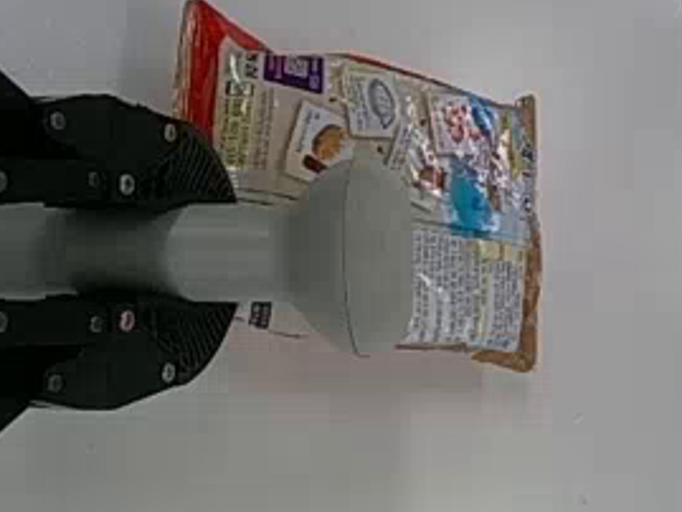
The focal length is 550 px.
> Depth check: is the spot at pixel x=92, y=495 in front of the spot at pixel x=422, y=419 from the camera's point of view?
Yes.
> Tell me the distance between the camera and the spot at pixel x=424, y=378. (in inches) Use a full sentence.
The range from the camera to the spot at pixel x=424, y=378 is 12.5 inches.
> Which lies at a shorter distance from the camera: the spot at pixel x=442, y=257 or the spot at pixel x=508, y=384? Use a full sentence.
Comparing how far the spot at pixel x=442, y=257 and the spot at pixel x=508, y=384 are from the camera, the nearer is the spot at pixel x=442, y=257.
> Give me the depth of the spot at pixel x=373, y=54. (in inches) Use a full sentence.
The spot at pixel x=373, y=54 is at a depth of 14.4 inches.
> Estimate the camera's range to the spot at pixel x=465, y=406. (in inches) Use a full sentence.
Along the camera's viewing axis, the spot at pixel x=465, y=406 is 12.8 inches out.
